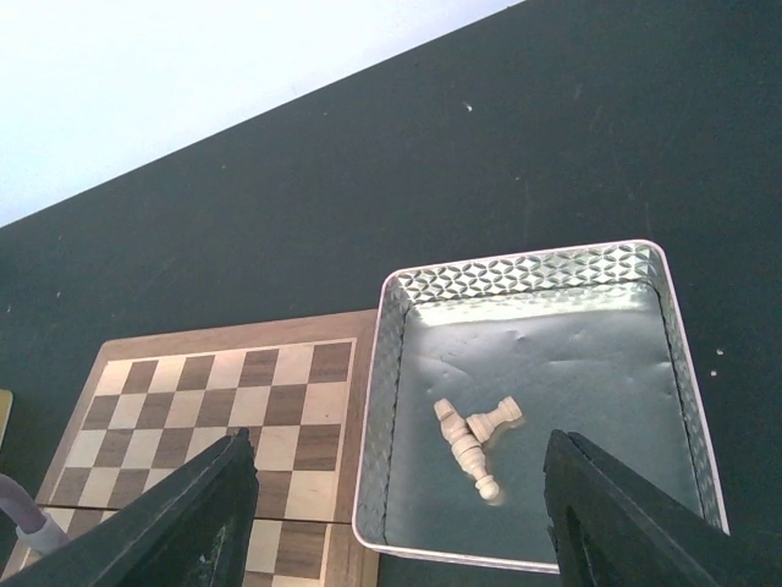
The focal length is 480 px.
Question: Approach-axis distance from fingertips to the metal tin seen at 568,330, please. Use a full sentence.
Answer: The gripper's remaining advance to be level with the metal tin seen at 568,330 is 19.6 centimeters.

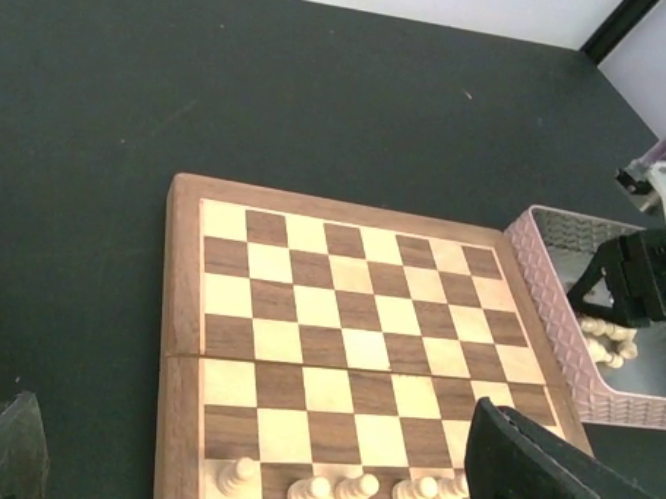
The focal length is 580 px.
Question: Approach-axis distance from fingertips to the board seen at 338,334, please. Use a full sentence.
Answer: The gripper's remaining advance to be level with the board seen at 338,334 is 23.6 centimeters.

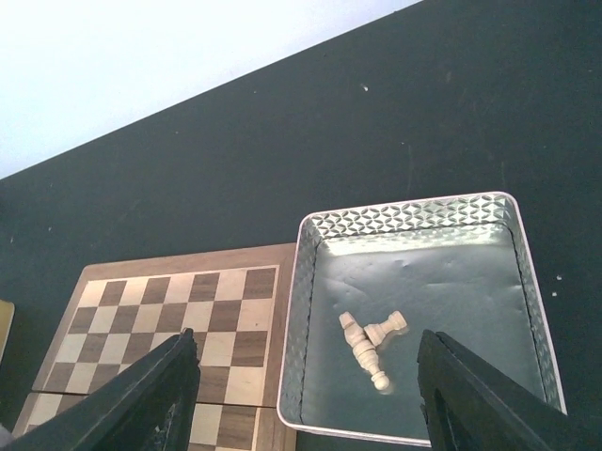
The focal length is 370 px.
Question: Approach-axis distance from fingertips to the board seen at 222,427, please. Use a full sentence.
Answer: The gripper's remaining advance to be level with the board seen at 222,427 is 11.2 centimeters.

